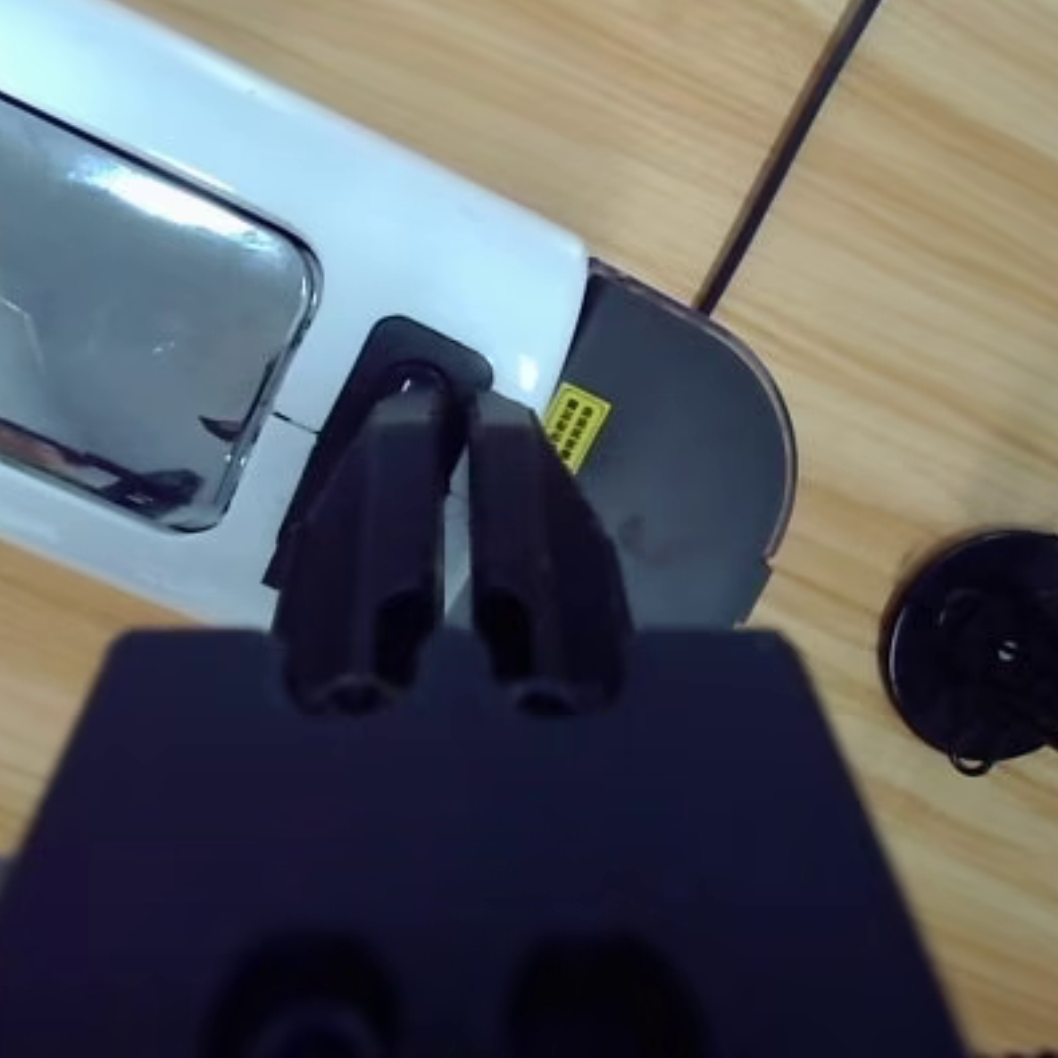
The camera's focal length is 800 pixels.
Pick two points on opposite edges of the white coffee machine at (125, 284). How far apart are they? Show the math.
Physical size ≈ 8.5 cm
Opposite edges: (10, 538), (226, 63)
Size in the image = √((226 − 10)² + (538 − 63)²) = 522 px
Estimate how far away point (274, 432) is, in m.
0.118
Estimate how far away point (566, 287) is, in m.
0.137
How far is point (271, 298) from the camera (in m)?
0.116
